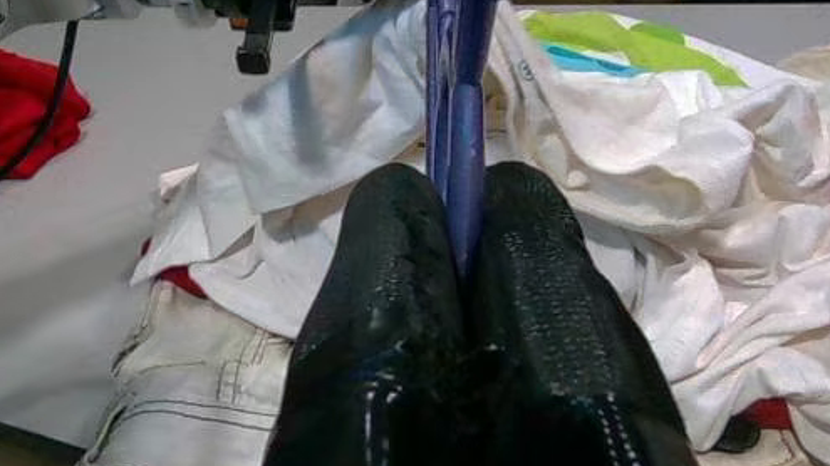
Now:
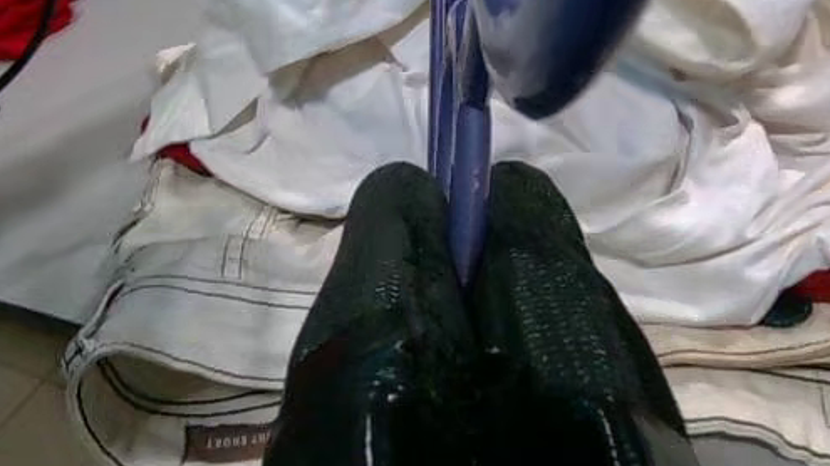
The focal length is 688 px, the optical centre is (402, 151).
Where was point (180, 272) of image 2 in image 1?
[178, 396]
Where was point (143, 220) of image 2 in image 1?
[143, 343]
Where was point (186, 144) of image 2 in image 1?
[186, 268]
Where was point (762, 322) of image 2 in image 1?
[715, 448]
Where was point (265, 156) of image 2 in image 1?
[260, 282]
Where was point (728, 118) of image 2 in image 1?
[677, 256]
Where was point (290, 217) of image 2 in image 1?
[281, 341]
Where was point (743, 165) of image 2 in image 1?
[691, 299]
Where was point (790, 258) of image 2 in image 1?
[735, 387]
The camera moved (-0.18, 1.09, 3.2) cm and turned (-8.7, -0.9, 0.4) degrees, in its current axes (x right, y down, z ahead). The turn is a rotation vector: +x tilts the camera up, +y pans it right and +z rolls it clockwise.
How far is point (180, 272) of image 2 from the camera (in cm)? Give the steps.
In image 1: (178, 396)
Lens distortion: small
Without the rotation = (178, 396) rotated by (8.7, 0.9, -0.4) degrees = (200, 284)
Disparity in x = 200 - 180 = 20 px
Pixels from centre = 200 - 402 = -202 px
Depth = (focal length × move right - pixels from centre × move ahead) / disparity = (688 × (-0.18) - (-202) × 3.2) / 20 = (-123.84 - (-646.4)) / 20 = 522.56 / 20 = 26.1 cm
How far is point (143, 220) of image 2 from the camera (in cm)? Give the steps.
In image 1: (143, 343)
Lens distortion: small
Without the rotation = (143, 343) rotated by (8.7, 0.9, -0.4) degrees = (164, 235)
Disparity in x = 164 - 143 = 21 px
Pixels from centre = 164 - 402 = -238 px
Depth = (focal length × move right - pixels from centre × move ahead) / disparity = (688 × (-0.18) - (-238) × 3.2) / 21 = (-123.84 - (-761.6)) / 21 = 637.76 / 21 = 30.4 cm
